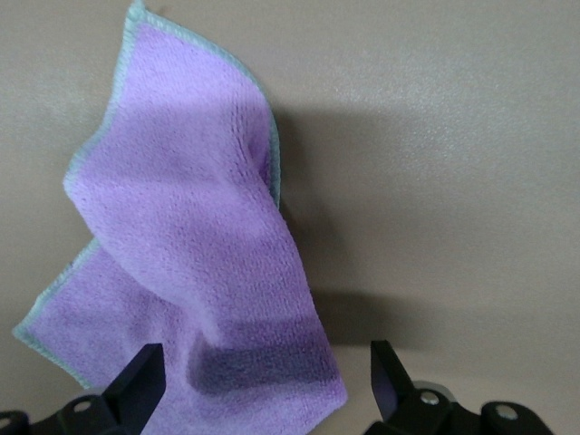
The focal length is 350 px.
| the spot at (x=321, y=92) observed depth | 0.151 metres |
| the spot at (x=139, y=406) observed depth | 0.125 metres |
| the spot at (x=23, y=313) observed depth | 0.202 metres |
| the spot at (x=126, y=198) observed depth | 0.161 metres |
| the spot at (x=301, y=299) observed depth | 0.149 metres |
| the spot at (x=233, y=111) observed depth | 0.153 metres |
